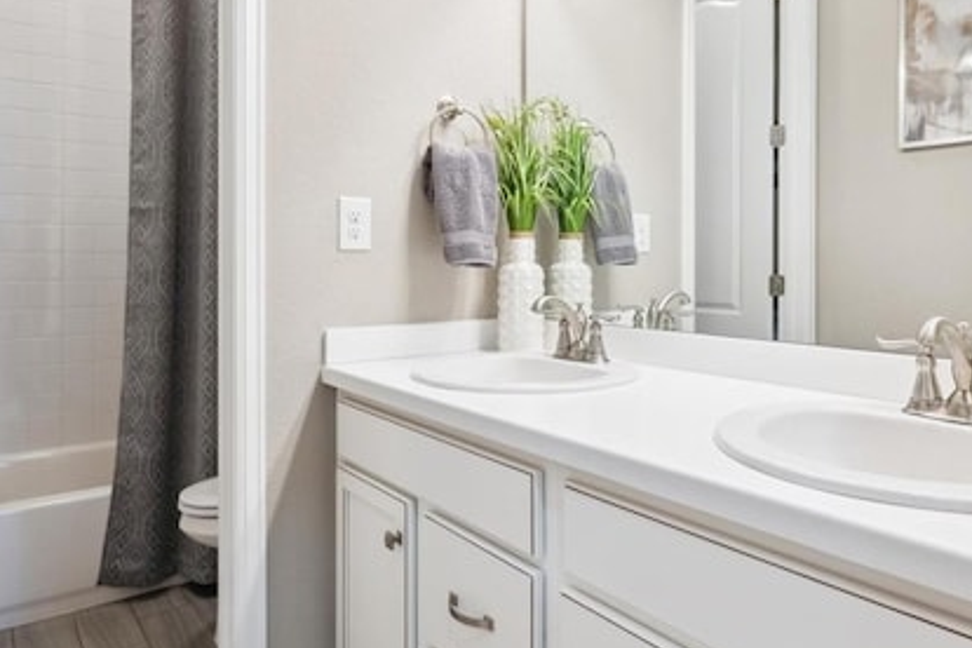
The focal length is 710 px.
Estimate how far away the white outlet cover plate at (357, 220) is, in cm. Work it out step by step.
Endpoints: (355, 196), (354, 252)
Actual span ~ 12.3 cm
Span in pixels = sqrt((355 - 354)**2 + (252 - 196)**2) = 56 px
Distance = focal length * actual span / span in pixels = 710 * 12.3 / 56 = 155.9 cm
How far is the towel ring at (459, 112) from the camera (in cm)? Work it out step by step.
Endpoints: (429, 131), (491, 131)
Actual span ~ 14.9 cm
Span in pixels = 491 - 429 = 62 px
Distance = focal length * actual span / span in pixels = 710 * 14.9 / 62 = 170.6 cm
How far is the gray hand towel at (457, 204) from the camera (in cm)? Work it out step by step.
Endpoints: (457, 143), (469, 266)
Actual span ~ 27.8 cm
Span in pixels = sqrt((469 - 457)**2 + (266 - 143)**2) = 124 px
Distance = focal length * actual span / span in pixels = 710 * 27.8 / 124 = 159.2 cm
